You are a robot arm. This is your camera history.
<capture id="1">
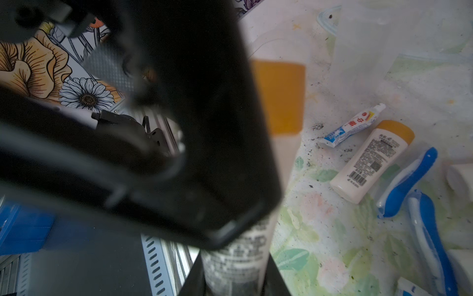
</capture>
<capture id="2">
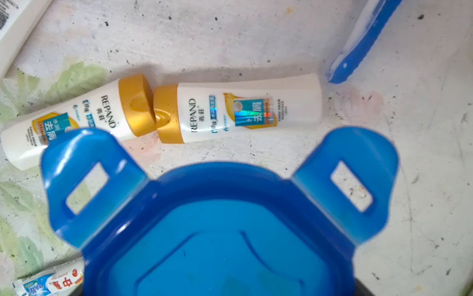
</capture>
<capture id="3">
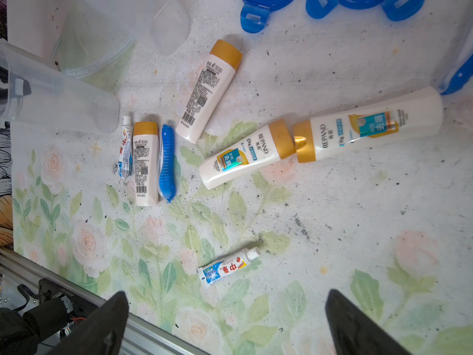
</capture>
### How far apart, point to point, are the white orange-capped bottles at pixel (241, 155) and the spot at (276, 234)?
10.3 centimeters

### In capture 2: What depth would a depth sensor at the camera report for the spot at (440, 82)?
21.3 centimeters

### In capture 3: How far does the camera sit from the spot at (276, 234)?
25.5 centimeters

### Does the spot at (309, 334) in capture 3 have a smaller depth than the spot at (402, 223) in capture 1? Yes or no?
No

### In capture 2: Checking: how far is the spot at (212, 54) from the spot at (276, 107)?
6.5 centimeters

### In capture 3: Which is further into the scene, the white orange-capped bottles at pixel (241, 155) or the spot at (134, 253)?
The spot at (134, 253)

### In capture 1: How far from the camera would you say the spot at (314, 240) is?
22.7 centimeters

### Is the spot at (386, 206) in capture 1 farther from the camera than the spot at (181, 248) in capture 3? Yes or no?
No

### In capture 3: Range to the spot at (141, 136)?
29.2 centimeters

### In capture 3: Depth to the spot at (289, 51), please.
24.2 centimeters

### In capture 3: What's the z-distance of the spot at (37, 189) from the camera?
42.6 centimeters

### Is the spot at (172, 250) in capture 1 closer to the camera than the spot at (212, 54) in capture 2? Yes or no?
No

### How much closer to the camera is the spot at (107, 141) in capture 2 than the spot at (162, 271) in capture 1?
21.2 centimeters

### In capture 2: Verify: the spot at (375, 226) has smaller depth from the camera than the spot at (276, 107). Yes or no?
Yes

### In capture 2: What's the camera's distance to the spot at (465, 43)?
20.7 centimeters

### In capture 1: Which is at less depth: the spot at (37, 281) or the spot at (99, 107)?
The spot at (37, 281)

